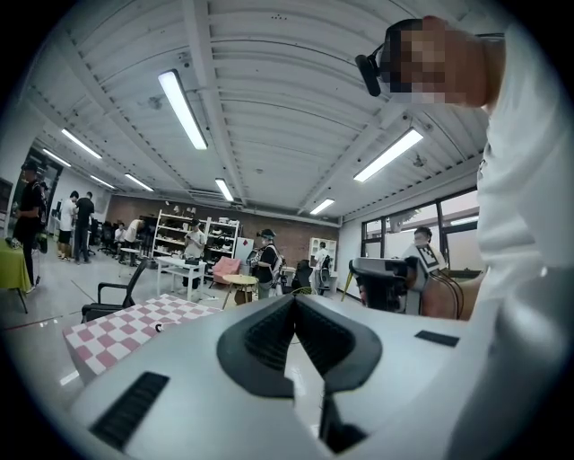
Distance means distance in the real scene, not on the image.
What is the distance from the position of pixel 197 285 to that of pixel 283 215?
3411 millimetres

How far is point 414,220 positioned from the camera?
8.503ft

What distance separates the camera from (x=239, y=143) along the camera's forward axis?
199.6 cm

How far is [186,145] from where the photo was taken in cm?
199.5

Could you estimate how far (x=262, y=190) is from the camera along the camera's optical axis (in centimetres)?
377.3

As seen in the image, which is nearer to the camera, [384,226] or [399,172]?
[399,172]

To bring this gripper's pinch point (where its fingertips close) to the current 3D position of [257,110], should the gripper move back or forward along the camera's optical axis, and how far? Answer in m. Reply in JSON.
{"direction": "forward", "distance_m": 1.259}

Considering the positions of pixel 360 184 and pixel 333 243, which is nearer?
pixel 360 184

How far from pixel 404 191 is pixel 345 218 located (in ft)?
8.230

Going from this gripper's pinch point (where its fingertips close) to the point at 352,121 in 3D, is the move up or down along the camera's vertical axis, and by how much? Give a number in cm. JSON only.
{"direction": "up", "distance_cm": 142.8}

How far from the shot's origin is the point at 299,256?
487.3cm

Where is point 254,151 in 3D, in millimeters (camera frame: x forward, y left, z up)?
(2195, 622, 1397)

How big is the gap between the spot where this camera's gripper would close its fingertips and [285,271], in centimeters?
451.2

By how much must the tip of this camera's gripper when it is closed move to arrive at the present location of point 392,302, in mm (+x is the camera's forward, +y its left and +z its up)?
(92, -188, -85)

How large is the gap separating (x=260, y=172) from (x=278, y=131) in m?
1.230

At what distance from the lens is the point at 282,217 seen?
4920mm

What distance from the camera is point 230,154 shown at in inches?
85.72

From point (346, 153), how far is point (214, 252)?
4.510 m

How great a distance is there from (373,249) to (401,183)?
219.3cm

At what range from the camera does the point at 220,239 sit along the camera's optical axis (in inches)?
162.66

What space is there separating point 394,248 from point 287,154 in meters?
3.534

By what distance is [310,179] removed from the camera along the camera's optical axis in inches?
115.99

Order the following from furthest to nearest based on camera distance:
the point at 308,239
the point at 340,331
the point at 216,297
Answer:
the point at 308,239, the point at 216,297, the point at 340,331

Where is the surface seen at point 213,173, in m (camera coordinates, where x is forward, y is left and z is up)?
(3.052, 1.936, 1.415)

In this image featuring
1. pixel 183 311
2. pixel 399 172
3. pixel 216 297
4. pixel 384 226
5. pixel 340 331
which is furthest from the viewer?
pixel 384 226

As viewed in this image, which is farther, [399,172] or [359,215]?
[359,215]

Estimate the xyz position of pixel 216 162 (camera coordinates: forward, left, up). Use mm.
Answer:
(2555, 1565, 1454)
